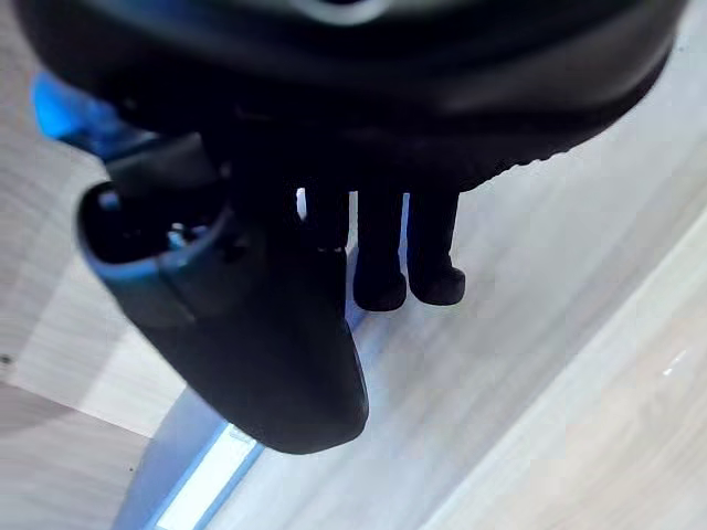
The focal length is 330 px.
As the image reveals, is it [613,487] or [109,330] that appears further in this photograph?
[109,330]

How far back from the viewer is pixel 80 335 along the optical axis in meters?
0.42

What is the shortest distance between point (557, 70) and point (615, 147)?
105 millimetres

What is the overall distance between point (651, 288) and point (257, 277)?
113 millimetres

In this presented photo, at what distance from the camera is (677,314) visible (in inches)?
4.19

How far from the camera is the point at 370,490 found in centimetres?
13.7

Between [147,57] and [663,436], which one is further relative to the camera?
[663,436]

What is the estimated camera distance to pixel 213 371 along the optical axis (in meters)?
0.07

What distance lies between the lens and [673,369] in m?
0.12

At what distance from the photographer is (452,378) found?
13.4 centimetres

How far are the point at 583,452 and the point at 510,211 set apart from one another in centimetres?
9.9

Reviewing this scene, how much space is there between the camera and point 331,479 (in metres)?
0.16

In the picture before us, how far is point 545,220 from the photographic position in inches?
5.31

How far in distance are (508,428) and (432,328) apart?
0.179 feet

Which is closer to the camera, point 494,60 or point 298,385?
point 494,60

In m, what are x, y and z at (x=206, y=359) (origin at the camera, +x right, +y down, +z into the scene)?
(-0.029, 0.018, 0.064)

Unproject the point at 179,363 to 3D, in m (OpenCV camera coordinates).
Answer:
(-0.035, 0.019, 0.066)

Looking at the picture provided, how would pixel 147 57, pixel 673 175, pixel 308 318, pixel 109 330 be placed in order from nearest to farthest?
pixel 147 57 → pixel 308 318 → pixel 673 175 → pixel 109 330

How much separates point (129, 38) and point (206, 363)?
0.05 metres

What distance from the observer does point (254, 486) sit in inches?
8.33

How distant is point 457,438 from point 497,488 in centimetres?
2.0

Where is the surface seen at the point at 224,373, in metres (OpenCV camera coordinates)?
(-0.027, 0.022, 0.067)

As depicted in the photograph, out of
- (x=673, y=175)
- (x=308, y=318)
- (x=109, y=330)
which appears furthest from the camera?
(x=109, y=330)
